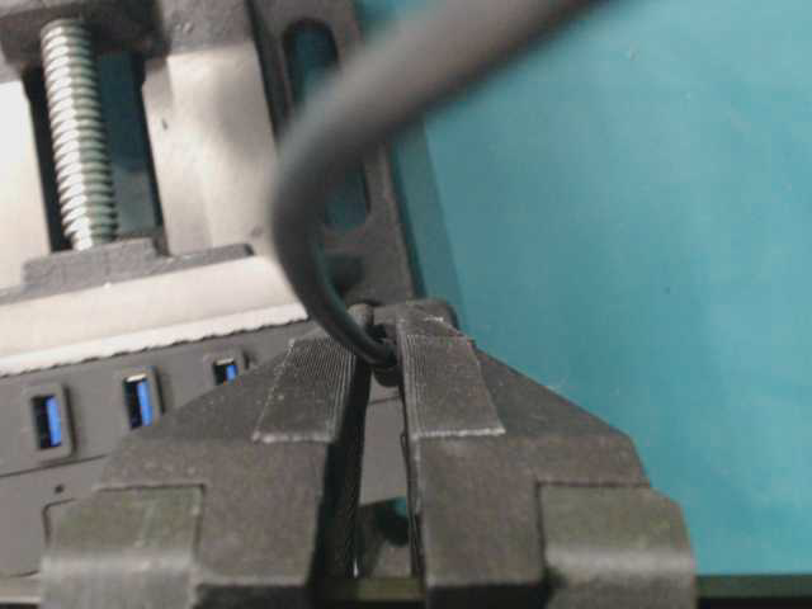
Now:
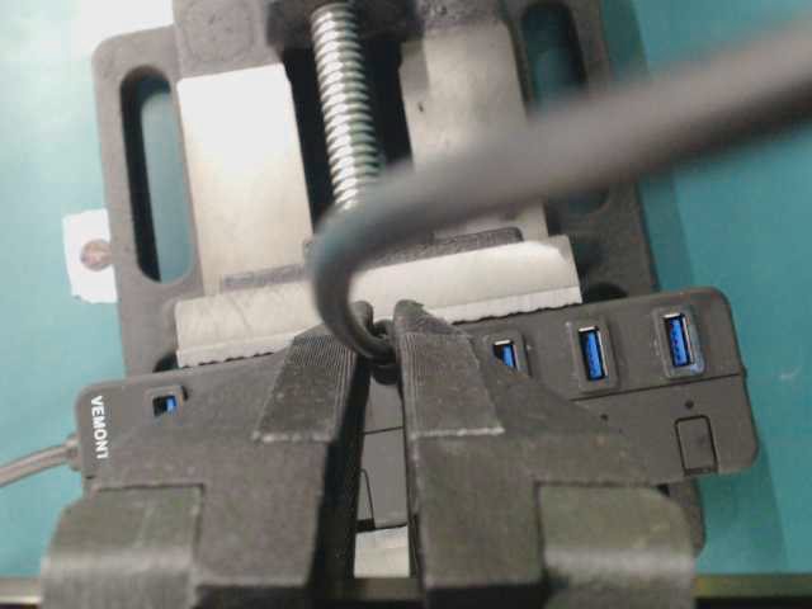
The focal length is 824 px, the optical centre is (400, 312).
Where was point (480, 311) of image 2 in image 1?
[203, 330]
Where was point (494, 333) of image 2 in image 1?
[215, 352]
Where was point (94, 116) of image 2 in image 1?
out of view
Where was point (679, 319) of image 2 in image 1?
hidden
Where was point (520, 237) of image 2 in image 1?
[252, 254]
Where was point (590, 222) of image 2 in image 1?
[350, 240]
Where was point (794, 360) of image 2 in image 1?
[559, 373]
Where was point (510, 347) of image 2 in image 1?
[231, 364]
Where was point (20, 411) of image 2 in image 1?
out of view
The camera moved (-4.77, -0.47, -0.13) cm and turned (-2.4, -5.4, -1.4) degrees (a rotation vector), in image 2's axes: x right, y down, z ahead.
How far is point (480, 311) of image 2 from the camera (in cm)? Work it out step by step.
In image 1: (203, 330)
Lens distortion: small
With the camera's turn undone = (203, 330) rotated by (2.4, 5.4, 1.4) degrees = (284, 292)
Shift in x = 284 - 480 = -196 px
Pixels from centre = 284 - 400 = -116 px
Depth = (focal length × move right - pixels from centre × move ahead) / shift = (824 × (-4.77) - (-116) × (-0.13)) / (-196) = (-3930.48 - 15.08) / (-196) = -3945.56 / (-196) = 20.1 cm
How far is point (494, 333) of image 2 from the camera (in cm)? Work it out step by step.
In image 1: (215, 352)
Lens distortion: small
With the camera's turn undone = (215, 352) rotated by (2.4, 5.4, 1.4) degrees = (295, 314)
Shift in x = 295 - 494 = -199 px
Pixels from centre = 295 - 400 = -105 px
Depth = (focal length × move right - pixels from centre × move ahead) / shift = (824 × (-4.77) - (-105) × (-0.13)) / (-199) = (-3930.48 - 13.65) / (-199) = -3944.13 / (-199) = 19.8 cm
